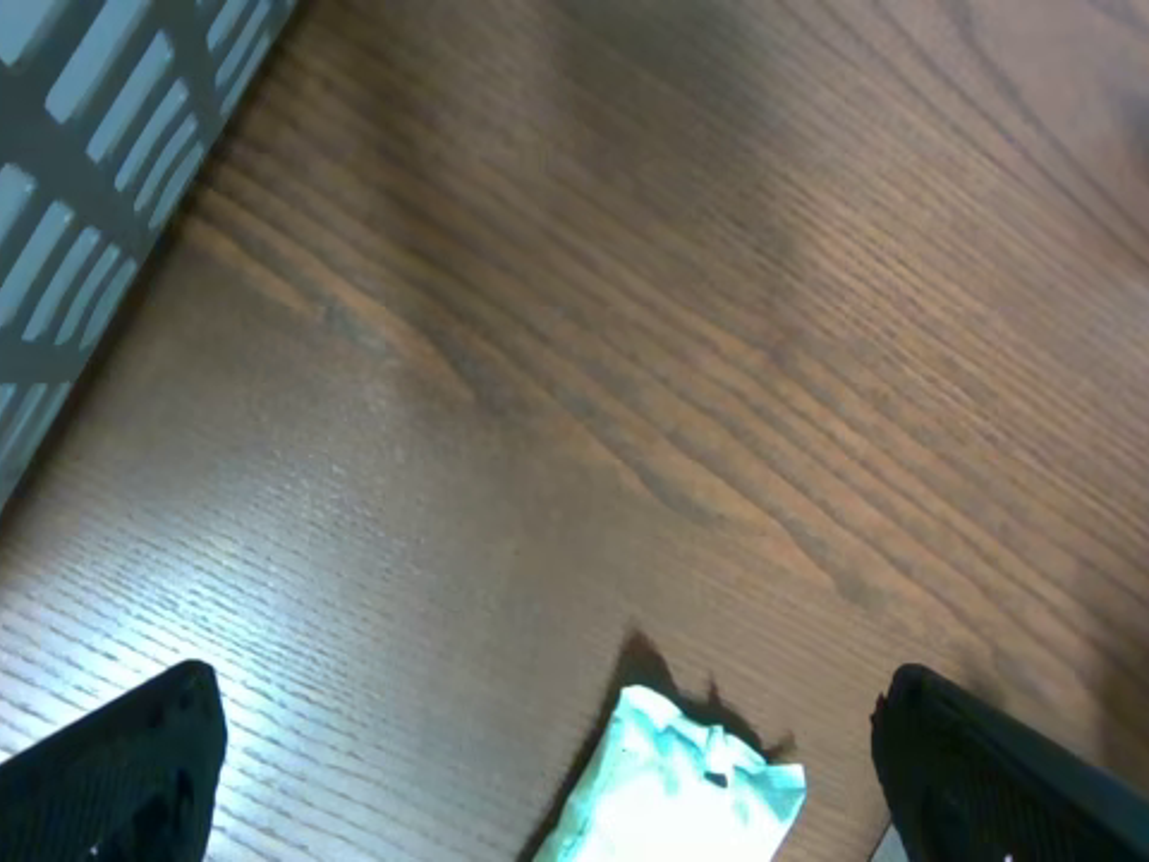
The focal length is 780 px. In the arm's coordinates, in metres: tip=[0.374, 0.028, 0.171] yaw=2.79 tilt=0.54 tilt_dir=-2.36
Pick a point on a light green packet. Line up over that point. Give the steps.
Light green packet: at (678, 798)
Going straight down, the gripper lands at: (415, 540)
Gap right in the image ≈ 0.087 m
Gap up in the image ≈ -0.087 m
Image right, in the arm's axes = (cos(yaw), sin(yaw)) = (cos(2.79), sin(2.79)) = (-0.939, 0.344)
Image up, in the arm's axes = (-sin(yaw), cos(yaw)) = (-0.344, -0.939)
Move = gap right × image right + gap up × image up = 0.087 × (-0.939, 0.344) + (-0.087) × (-0.344, -0.939) = (-0.052, 0.112) m
Target = tip + move = (0.374, 0.028) + (-0.052, 0.112) = (0.322, 0.140) m
Distance to move = √((-0.052)² + 0.112²) = 0.123 m
Lined up before moving (within 0.02 m)? 0.123 ≥ 0.02, so no
